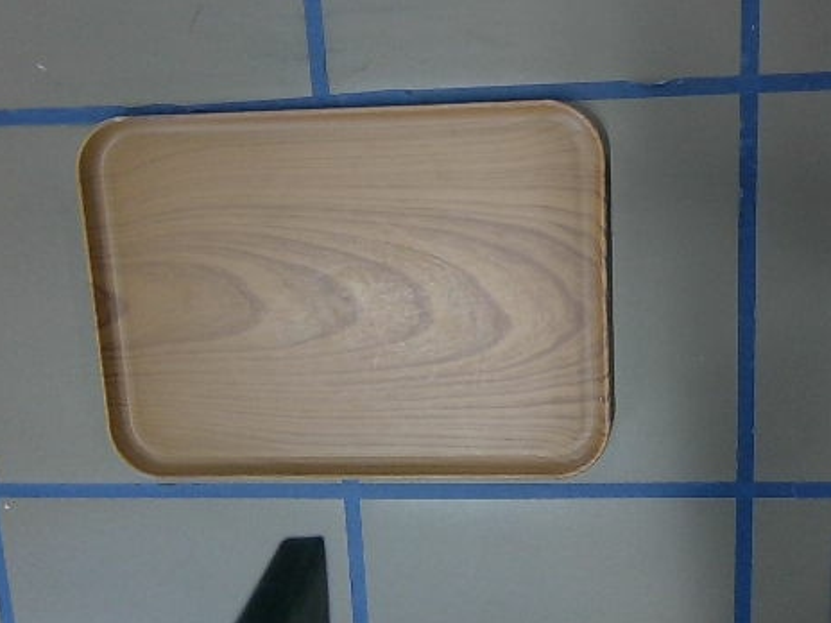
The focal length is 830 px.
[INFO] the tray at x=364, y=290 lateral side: left
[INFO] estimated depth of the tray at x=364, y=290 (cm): 49.3
